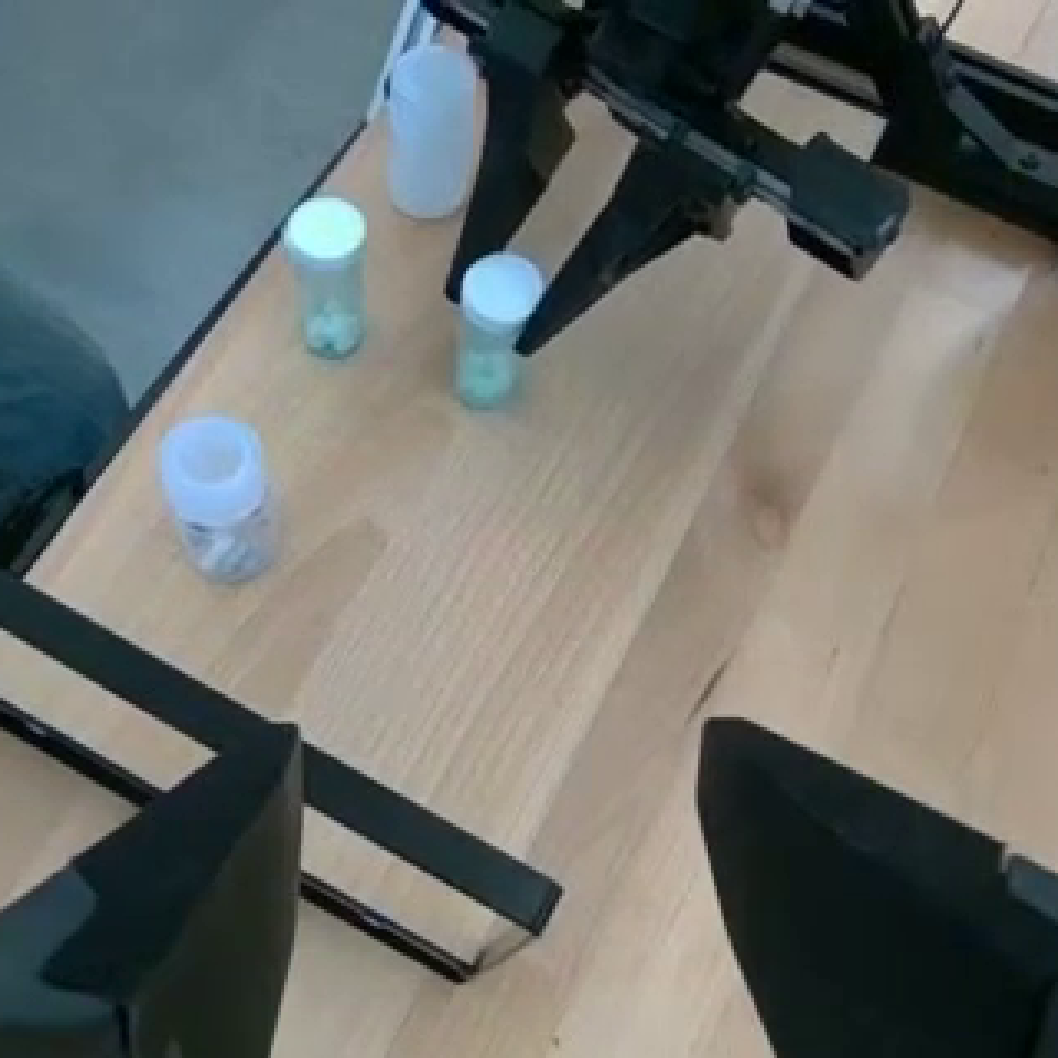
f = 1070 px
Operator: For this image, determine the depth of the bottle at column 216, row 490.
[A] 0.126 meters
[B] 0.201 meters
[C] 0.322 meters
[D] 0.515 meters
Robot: C
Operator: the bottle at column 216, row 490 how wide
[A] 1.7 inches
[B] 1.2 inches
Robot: B
